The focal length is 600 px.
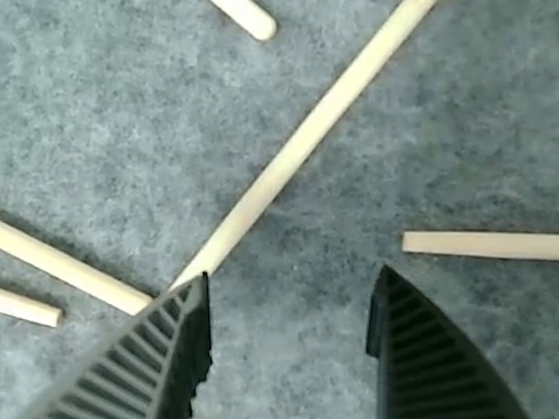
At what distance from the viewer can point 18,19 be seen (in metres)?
0.141

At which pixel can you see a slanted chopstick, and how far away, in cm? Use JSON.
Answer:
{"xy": [339, 90], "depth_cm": 13.3}

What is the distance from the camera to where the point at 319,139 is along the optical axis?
0.134 m

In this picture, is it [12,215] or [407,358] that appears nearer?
[407,358]

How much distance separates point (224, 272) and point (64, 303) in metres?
0.041

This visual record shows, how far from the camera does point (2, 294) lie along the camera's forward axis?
5.69 inches

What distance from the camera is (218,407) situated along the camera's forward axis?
14.4 centimetres

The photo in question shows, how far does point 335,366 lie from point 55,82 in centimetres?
9.3

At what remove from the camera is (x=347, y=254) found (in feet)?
0.454

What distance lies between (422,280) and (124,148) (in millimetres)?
75

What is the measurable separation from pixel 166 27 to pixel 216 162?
1.28 inches

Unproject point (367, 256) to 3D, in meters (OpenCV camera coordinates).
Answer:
(0.020, 0.011, 0.138)

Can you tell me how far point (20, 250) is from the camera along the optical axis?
14.3cm

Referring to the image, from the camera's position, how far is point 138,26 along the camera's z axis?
0.139 meters

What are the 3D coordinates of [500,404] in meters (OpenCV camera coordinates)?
(0.034, 0.030, 0.092)

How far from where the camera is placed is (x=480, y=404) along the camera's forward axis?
92 mm

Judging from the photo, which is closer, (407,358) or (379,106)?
(407,358)
